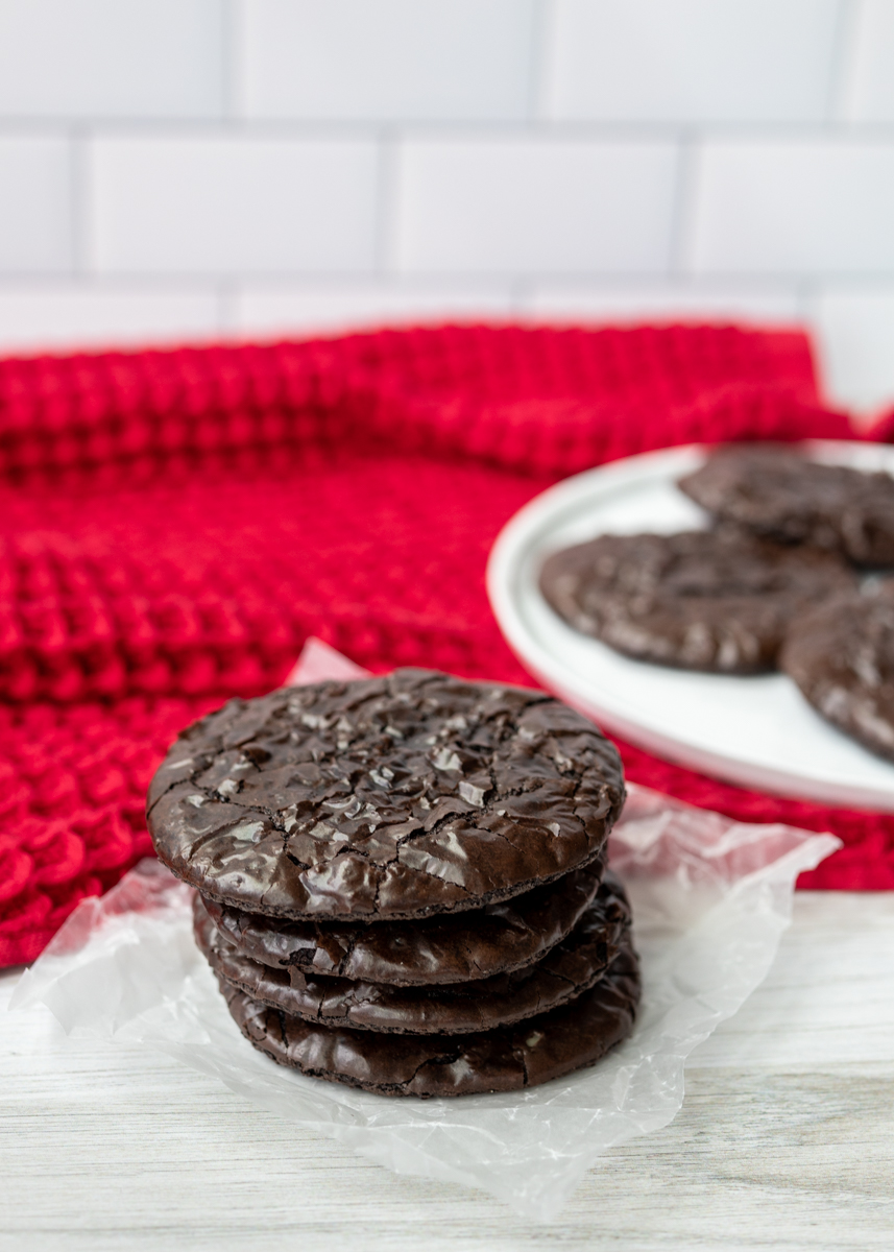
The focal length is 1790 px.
(1) Find the depth of the chocolate cookie located at x=385, y=797. Use millimeters. Leave out the unit.
Solution: 369
(2) how long is the chocolate cookie located at x=385, y=797
Use millimeters. Leave out the unit.
Solution: 98
(3) Straight-line distance, the chocolate cookie located at x=385, y=797 to the white subway tile located at x=233, y=205? Use millimeters. Leave out the unit.
Solution: 579
